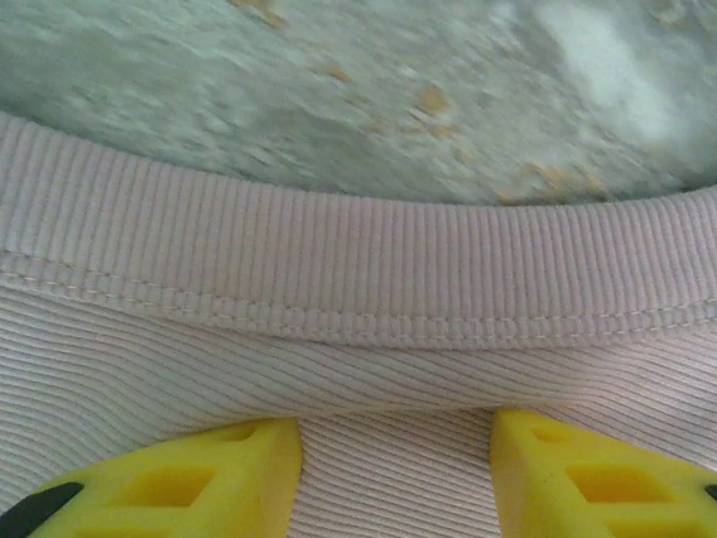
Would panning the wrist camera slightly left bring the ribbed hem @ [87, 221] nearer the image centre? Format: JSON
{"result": "yes"}
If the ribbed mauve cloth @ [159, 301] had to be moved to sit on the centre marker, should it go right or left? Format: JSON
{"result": "right"}
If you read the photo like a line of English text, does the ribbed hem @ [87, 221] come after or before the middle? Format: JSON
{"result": "before"}
